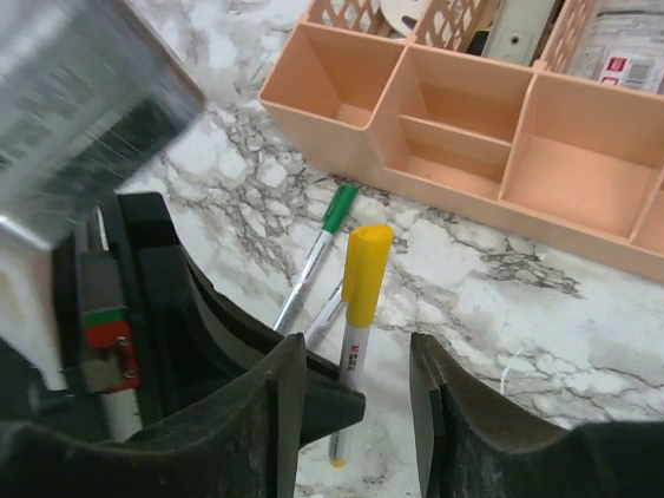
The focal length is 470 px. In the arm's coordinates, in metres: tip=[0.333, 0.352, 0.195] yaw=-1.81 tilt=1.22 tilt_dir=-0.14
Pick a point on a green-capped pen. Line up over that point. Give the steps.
Green-capped pen: pixel (342, 201)
Going straight down, the gripper lands at: (434, 394)
Offset right in the picture ≈ -0.062 m
Offset up in the picture ≈ 0.143 m
Picture right, in the arm's axes = (cos(yaw), sin(yaw)) = (cos(-1.81), sin(-1.81)) = (-0.237, -0.972)
Picture up, in the arm's axes = (-sin(yaw), cos(yaw)) = (0.972, -0.237)
Move = offset right × picture right + offset up × picture up = -0.062 × (-0.237, -0.972) + 0.143 × (0.972, -0.237) = (0.154, 0.026) m
Target = tip + move = (0.333, 0.352) + (0.154, 0.026) = (0.487, 0.378) m
Distance to move = √(0.154² + 0.026²) = 0.156 m
Already lined up (within 0.02 m)? 0.156 ≥ 0.02, so no
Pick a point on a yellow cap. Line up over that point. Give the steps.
Yellow cap: pixel (368, 250)
Going straight down, the gripper lands at: (434, 394)
Offset right in the picture ≈ 0.004 m
Offset up in the picture ≈ 0.030 m
Picture right, in the arm's axes = (cos(yaw), sin(yaw)) = (cos(-1.81), sin(-1.81)) = (-0.237, -0.972)
Picture up, in the arm's axes = (-sin(yaw), cos(yaw)) = (0.972, -0.237)
Move = offset right × picture right + offset up × picture up = 0.004 × (-0.237, -0.972) + 0.030 × (0.972, -0.237) = (0.028, -0.011) m
Target = tip + move = (0.333, 0.352) + (0.028, -0.011) = (0.361, 0.341) m
Distance to move = √(0.028² + (-0.011)²) = 0.030 m
Already lined up (within 0.02 m)? 0.030 ≥ 0.02, so no
